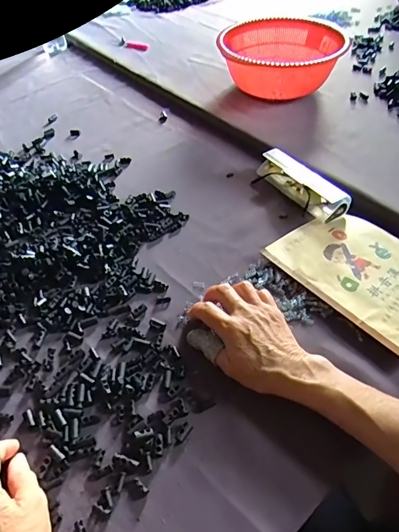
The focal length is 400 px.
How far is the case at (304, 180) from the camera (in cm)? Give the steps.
Edges: (262, 154), (348, 211)
Physical size: about 14.7 cm
Size in pixels = sqrt((348 - 262)^2 + (211 - 154)^2) = 103 px
Distance from the camera = focal length * physical size / size in pixels = 400 * 14.7 / 103 = 57.1 cm
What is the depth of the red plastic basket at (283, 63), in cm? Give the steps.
Edges: (216, 45), (350, 45)
Physical size: about 25.7 cm
Size in pixels = 350 - 216 = 134 px
Distance from the camera = focal length * physical size / size in pixels = 400 * 25.7 / 134 = 76.7 cm
